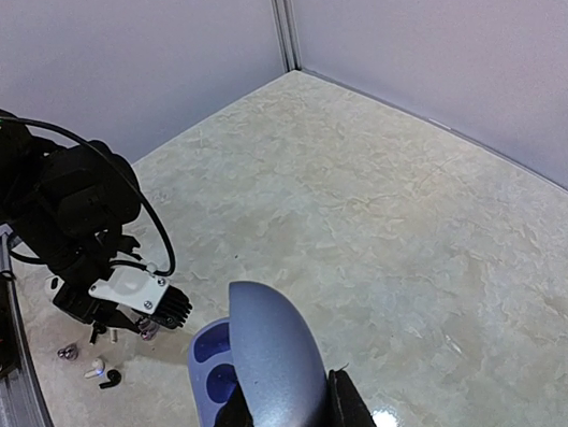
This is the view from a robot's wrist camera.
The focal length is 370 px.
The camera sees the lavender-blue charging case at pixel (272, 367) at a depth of 0.08 m.
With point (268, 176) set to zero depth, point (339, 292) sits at -0.15 m.
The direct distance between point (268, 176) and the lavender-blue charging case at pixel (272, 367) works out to 0.48 m.
